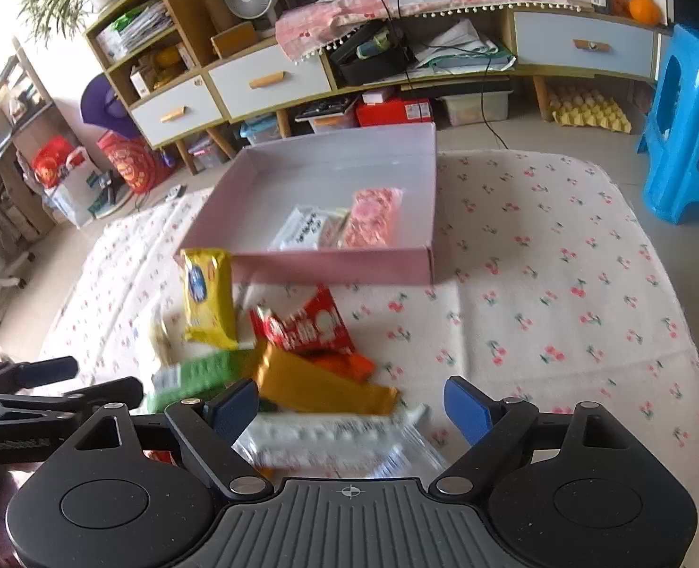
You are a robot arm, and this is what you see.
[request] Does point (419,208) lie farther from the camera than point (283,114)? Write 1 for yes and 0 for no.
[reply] 0
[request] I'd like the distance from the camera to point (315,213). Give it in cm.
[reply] approx. 35.1 centimeters
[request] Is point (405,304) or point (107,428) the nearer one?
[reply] point (107,428)
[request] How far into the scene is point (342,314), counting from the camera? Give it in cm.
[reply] approx. 28.8 centimeters
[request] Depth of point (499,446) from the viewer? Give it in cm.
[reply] approx. 6.6 centimeters
